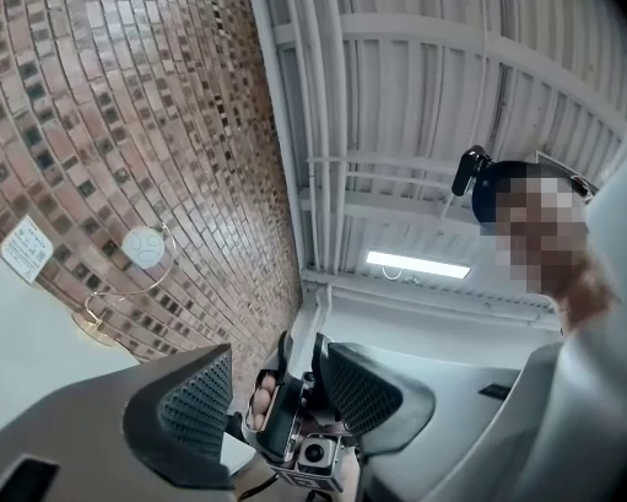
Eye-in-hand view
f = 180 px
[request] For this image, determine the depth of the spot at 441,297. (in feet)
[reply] 9.0 ft
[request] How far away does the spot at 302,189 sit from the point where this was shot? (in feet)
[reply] 7.1 ft
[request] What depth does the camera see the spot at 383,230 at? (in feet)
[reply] 8.1 ft
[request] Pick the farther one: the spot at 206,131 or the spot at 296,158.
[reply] the spot at 296,158
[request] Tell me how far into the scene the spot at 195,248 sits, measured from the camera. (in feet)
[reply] 2.5 ft
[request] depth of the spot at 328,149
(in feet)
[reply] 4.9 ft
